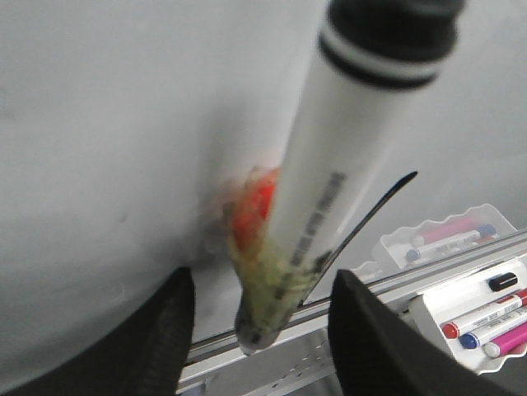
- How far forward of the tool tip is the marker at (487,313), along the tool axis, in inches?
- 10.3 in
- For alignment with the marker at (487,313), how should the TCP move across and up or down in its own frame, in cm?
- right 24.3 cm and down 21.3 cm
